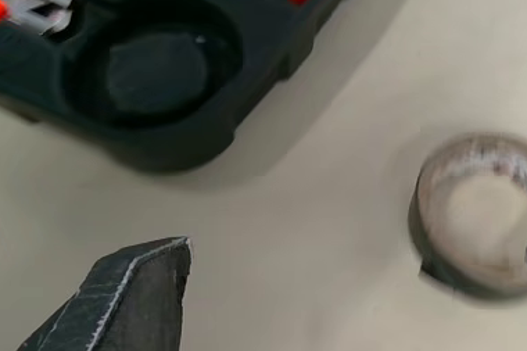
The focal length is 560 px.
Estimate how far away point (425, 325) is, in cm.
17.1
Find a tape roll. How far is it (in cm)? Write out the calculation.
Position in the image: (493, 194)
Endpoints: (497, 135), (497, 296)
Span in the image = 296 - 135 = 161 px
True span: about 5.3 cm
Depth = focal length * true span / span in the image = 560 * 5.3 / 161 = 18.4 cm
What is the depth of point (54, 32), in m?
0.189
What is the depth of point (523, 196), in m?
0.179
